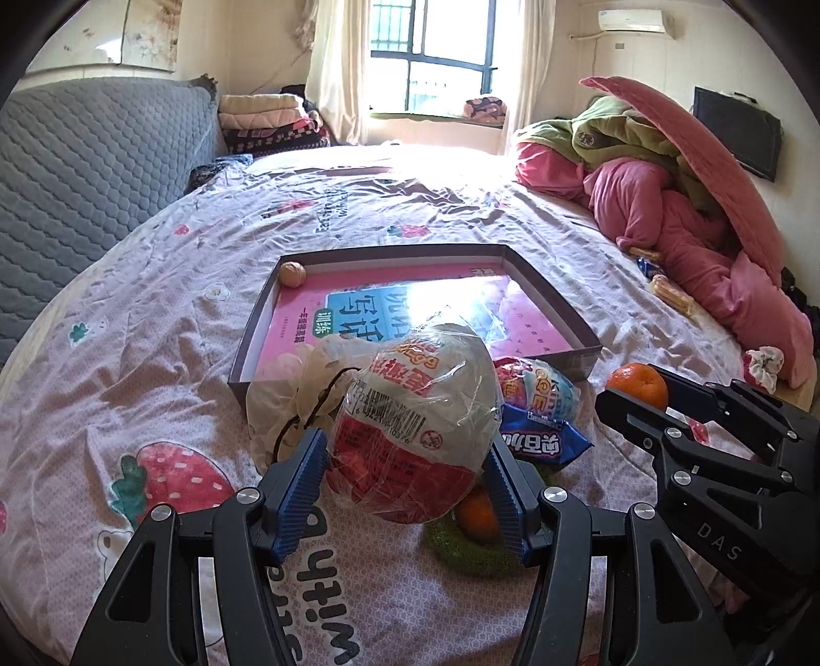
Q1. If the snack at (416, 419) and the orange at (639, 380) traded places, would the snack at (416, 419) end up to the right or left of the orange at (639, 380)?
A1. Right

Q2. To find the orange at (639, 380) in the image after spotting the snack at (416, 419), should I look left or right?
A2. Right

